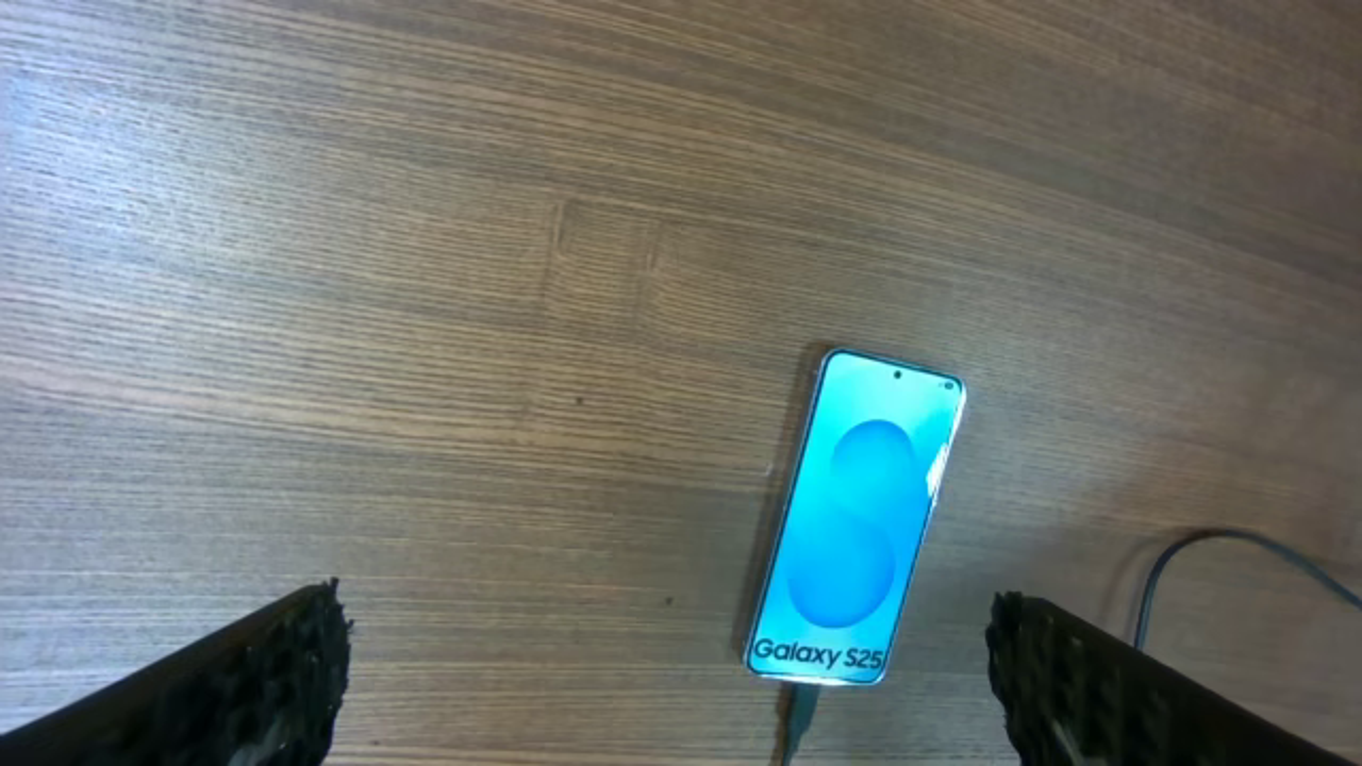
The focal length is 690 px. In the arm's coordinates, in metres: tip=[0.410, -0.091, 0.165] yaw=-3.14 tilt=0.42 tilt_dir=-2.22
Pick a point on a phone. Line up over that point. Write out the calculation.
Phone: at (882, 424)
Going straight down, the gripper lands at: (559, 414)
Gap right in the image ≈ 0.135 m
Gap up in the image ≈ -0.007 m
Image right, in the arm's axes = (cos(yaw), sin(yaw)) = (cos(-3.14), sin(-3.14)) = (-1.000, -0.002)
Image up, in the arm's axes = (-sin(yaw), cos(yaw)) = (0.002, -1.000)
Move = gap right × image right + gap up × image up = 0.135 × (-1.000, -0.002) + (-0.007) × (0.002, -1.000) = (-0.135, 0.007) m
New position = tip + move = (0.410, -0.091) + (-0.135, 0.007) = (0.275, -0.084) m
Length of the move = √((-0.135)² + 0.007²) = 0.135 m
Lined up before the move (within 0.02 m)? 0.135 ≥ 0.02, so no
